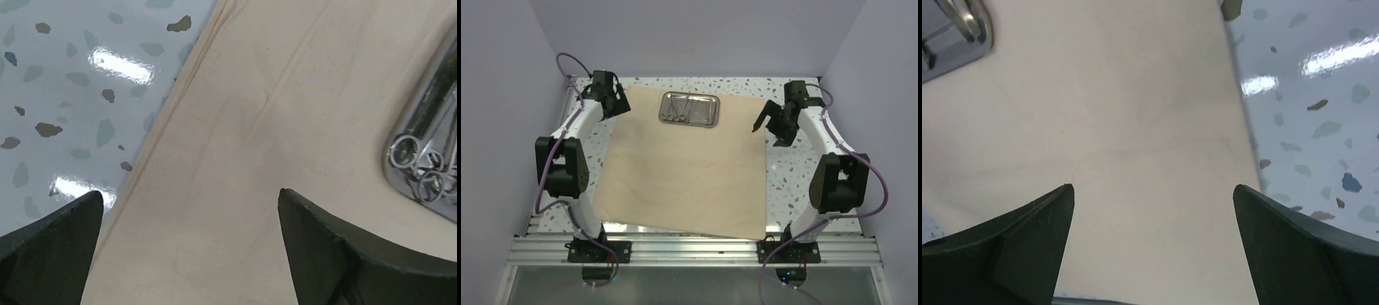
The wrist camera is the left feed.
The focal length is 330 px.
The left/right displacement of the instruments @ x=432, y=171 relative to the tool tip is 19.8 cm to the right.
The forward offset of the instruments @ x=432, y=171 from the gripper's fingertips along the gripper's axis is 8.2 cm.
